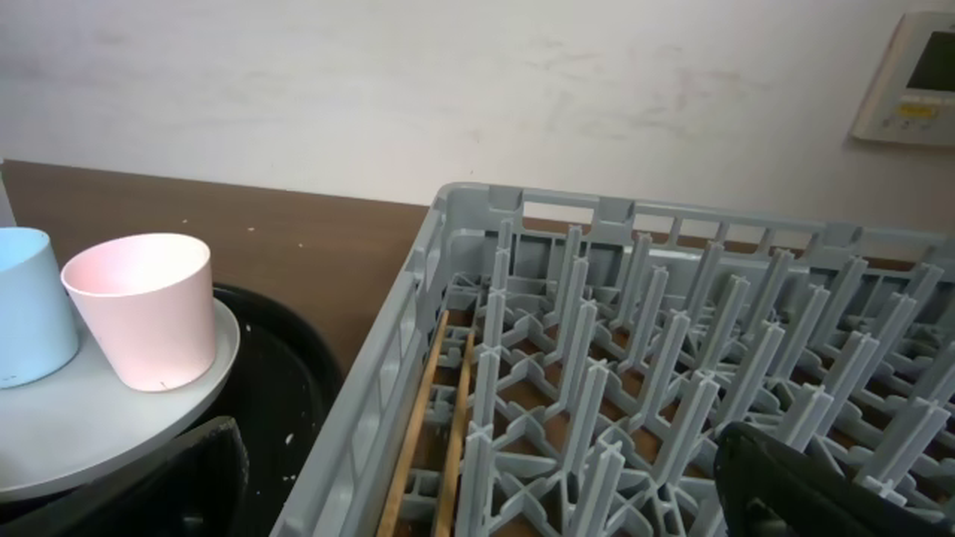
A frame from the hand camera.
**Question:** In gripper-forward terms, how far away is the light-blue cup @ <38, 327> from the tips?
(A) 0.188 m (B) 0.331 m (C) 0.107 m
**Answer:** (A) 0.188 m

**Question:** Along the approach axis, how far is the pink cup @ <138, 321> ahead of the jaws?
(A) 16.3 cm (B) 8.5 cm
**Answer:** (A) 16.3 cm

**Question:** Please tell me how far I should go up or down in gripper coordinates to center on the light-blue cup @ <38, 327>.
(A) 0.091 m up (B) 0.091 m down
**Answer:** (B) 0.091 m down

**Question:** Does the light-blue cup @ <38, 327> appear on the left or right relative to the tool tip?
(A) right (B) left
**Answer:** (B) left

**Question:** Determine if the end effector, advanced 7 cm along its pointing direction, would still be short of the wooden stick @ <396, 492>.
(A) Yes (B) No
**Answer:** (A) Yes

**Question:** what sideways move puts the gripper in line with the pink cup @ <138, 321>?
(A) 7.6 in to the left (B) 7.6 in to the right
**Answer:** (A) 7.6 in to the left

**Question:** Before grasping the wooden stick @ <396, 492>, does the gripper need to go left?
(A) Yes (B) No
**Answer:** (A) Yes

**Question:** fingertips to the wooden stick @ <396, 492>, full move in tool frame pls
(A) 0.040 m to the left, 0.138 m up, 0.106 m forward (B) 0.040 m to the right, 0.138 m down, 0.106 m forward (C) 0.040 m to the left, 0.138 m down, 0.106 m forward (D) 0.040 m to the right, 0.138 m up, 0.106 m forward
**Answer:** (C) 0.040 m to the left, 0.138 m down, 0.106 m forward

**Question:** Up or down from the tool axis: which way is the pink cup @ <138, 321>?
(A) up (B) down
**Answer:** (B) down

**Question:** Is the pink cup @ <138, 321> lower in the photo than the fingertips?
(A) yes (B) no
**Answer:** (B) no

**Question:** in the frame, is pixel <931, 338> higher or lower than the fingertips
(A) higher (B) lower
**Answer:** (A) higher

